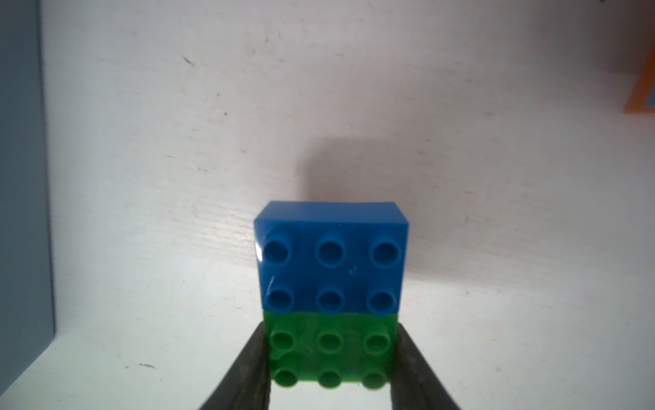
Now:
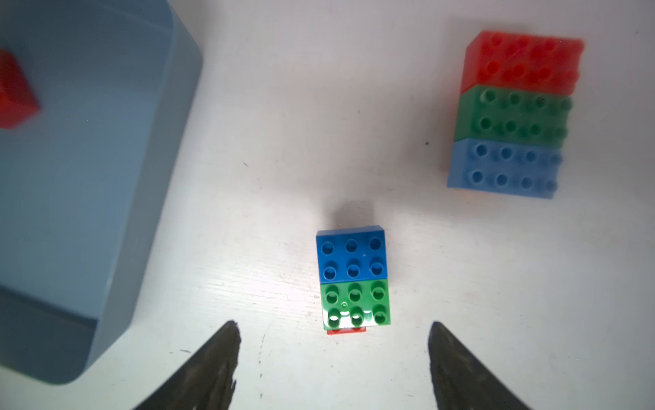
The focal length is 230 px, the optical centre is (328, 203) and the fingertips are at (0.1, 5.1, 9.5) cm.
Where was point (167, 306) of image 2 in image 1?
[104, 311]
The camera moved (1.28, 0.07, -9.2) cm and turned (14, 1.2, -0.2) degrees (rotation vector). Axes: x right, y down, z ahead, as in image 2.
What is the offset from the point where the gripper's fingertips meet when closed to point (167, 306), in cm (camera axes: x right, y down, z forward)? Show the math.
Match in image 1: (104, 311)
Lens distortion: small
With the camera's turn undone = (104, 311) rotated by (-14, -1.2, 0.2) degrees = (54, 393)
Parallax in x = 54 - 167 = -113 px
Pixels from centre = 54 - 328 = -274 px
Depth = (focal length · move right - pixels from centre · move ahead) / parallax = (230 · 1.28 - (-274) · (-9.2)) / (-113) = (294.4 - 2520.8) / (-113) = -2226.4 / (-113) = 19.7 cm
Right of the camera ≈ -13.9 cm
Down from the camera ≈ 8.3 cm
From the fingertips = (right, down, depth) - fingertips = (-13.9, 8.3, 19.7) - (0.1, 5.1, 9.5) = (-14.0, 3.2, 10.2) cm
Between the fingers? no
